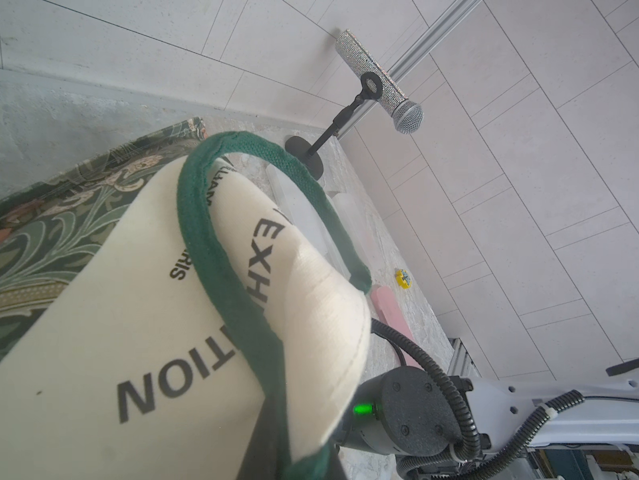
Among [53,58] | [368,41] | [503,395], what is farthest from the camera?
[368,41]

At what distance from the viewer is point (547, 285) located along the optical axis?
722 mm

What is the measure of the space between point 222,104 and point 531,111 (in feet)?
2.258

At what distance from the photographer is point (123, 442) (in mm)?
81

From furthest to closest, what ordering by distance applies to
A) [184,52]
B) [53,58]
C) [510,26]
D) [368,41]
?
[510,26] → [368,41] → [184,52] → [53,58]

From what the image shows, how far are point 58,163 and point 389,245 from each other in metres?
0.707

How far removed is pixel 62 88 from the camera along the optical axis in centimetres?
30.3

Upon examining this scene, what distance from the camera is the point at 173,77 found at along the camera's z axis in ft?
1.364

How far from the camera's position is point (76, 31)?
29.9cm

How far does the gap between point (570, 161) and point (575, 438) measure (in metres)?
0.627

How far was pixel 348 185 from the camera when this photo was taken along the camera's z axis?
75.6 centimetres

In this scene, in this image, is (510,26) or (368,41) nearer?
(368,41)

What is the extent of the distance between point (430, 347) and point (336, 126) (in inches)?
21.26

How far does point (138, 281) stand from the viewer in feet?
0.343

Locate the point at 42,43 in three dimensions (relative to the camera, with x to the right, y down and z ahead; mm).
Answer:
(-321, -215, 287)

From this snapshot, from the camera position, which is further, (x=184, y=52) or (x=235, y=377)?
(x=184, y=52)

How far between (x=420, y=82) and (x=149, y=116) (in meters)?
0.689

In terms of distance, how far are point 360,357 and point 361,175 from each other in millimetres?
864

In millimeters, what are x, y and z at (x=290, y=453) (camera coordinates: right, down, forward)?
(-7, 49, 64)

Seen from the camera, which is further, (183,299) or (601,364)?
(601,364)

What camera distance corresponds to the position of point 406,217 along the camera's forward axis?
0.859 meters

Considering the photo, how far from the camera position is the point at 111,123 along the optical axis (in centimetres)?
32.9

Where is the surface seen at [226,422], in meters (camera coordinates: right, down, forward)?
(-0.032, 0.059, 0.087)
